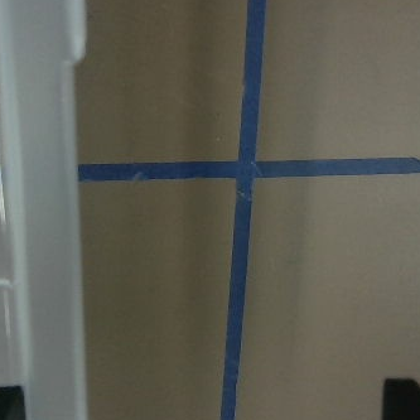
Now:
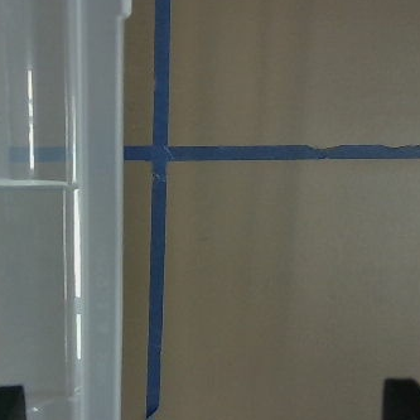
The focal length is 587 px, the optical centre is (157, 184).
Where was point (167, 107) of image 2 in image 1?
[256, 117]
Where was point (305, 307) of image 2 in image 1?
[398, 333]
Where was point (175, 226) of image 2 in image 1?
[260, 249]
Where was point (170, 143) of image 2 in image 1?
[258, 157]
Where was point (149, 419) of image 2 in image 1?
out of view
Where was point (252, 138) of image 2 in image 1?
[352, 150]
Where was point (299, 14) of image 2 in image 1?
[416, 6]
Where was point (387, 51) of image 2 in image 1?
out of view
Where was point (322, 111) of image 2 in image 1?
out of view
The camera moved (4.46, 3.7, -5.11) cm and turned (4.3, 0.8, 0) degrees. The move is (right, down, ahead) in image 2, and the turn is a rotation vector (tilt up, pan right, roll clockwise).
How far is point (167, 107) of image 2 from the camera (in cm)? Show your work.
Match in image 1: (256, 117)
Lens distortion: small
Without the rotation = (256, 117) rotated by (-4.3, -0.8, 0) degrees = (247, 161)
Disparity in x = 247 − 167 = 80 px
Pixels from centre = 247 − 157 = 90 px
Depth = (focal length × move right − pixels from centre × move ahead) ÷ disparity = (587 × 4.46 − 90 × (-5.11)) ÷ 80 = (2618.02 − (-459.9)) ÷ 80 = 3077.92 ÷ 80 = 38.5 cm
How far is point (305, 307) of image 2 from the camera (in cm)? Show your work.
Match in image 1: (398, 333)
Lens distortion: small
Without the rotation = (398, 333) rotated by (-4.3, -0.8, 0) degrees = (394, 380)
Disparity in x = 394 − 305 = 89 px
Pixels from centre = 394 − 157 = 237 px
Depth = (focal length × move right − pixels from centre × move ahead) ÷ disparity = (587 × 4.46 − 237 × (-5.11)) ÷ 89 = (2618.02 − (-1211.07)) ÷ 89 = 3829.09 ÷ 89 = 43.0 cm
